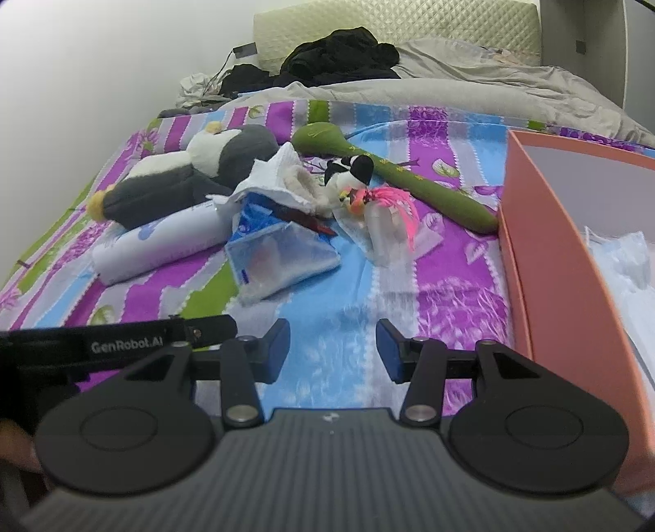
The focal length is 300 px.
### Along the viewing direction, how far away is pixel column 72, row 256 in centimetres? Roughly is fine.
41 centimeters

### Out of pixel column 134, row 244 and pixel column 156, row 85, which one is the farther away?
Pixel column 156, row 85

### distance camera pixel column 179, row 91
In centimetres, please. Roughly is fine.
153 centimeters

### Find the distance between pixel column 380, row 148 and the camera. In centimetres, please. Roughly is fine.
52 centimeters

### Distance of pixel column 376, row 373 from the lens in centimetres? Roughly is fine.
21 centimeters

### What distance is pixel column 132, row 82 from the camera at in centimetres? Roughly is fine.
115 centimeters

